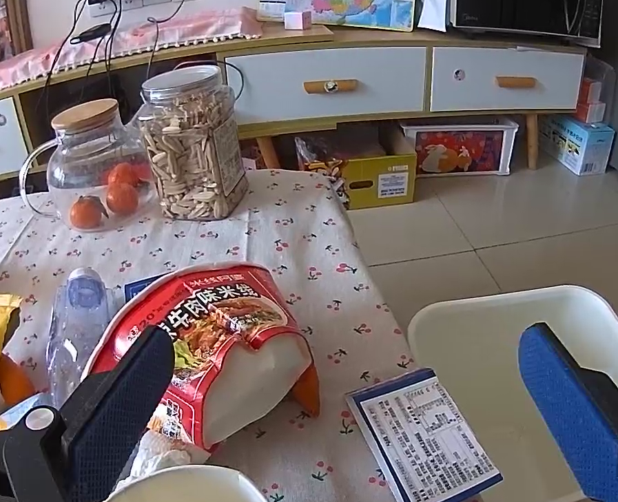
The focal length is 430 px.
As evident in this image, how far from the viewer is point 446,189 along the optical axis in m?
1.09

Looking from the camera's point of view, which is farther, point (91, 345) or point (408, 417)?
point (91, 345)

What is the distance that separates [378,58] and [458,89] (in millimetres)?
225

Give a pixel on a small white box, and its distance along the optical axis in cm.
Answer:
[424, 440], 22.3 cm

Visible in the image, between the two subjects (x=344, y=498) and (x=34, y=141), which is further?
(x=34, y=141)

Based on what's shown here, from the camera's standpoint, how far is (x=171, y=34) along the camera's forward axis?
858 mm

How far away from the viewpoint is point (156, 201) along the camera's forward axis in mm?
493

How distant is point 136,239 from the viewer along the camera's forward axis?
0.43 meters

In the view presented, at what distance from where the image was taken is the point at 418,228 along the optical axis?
37.77 inches

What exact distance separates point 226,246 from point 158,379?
1.032 ft

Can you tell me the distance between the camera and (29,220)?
0.47 m

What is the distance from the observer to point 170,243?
42.3 centimetres

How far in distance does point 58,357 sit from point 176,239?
0.665 feet

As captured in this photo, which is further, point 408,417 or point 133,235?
point 133,235

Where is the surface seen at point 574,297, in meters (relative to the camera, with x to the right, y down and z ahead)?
(0.280, 0.056, 0.389)

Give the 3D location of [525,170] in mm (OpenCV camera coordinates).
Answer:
(653, -237, 1154)

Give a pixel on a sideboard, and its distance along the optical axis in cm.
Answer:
(320, 85), 92.3 cm

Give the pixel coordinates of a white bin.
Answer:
[527,313]

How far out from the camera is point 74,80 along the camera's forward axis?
0.91m

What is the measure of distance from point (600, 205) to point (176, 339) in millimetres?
1172
